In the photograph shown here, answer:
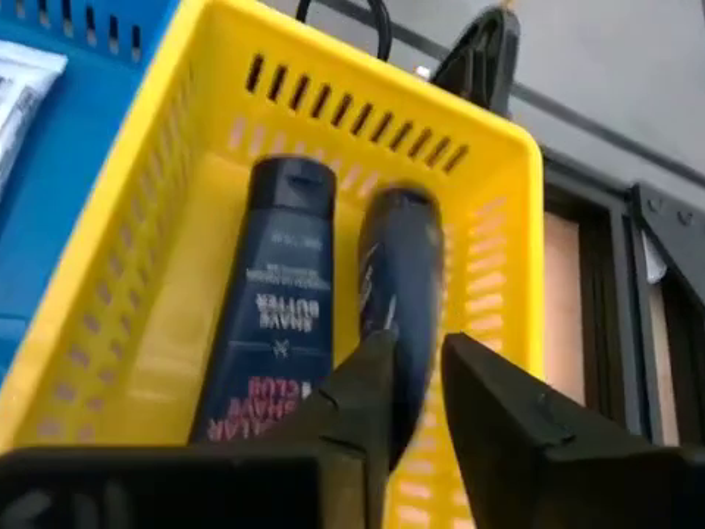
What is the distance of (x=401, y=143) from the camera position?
6.28 inches

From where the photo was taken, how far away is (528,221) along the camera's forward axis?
0.476ft

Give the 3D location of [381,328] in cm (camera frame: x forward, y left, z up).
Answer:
(10.8, -0.7, -1.4)

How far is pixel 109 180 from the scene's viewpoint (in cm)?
9.9

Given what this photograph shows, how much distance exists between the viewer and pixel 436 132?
0.510 feet

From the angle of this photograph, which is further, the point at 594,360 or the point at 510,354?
the point at 594,360

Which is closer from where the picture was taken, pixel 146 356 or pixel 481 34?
pixel 146 356

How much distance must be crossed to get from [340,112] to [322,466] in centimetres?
13.3

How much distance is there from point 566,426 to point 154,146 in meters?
0.10

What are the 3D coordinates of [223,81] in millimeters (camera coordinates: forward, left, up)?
(147, 39, 56)

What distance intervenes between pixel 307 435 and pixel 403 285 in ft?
0.19

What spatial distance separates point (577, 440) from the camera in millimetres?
59

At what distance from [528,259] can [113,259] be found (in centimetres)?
11.1

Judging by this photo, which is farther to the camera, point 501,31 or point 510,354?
point 501,31

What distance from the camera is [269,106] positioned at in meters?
0.15

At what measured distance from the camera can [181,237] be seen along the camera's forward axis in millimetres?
160

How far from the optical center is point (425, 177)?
17.0 centimetres

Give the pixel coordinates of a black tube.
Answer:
(269,307)
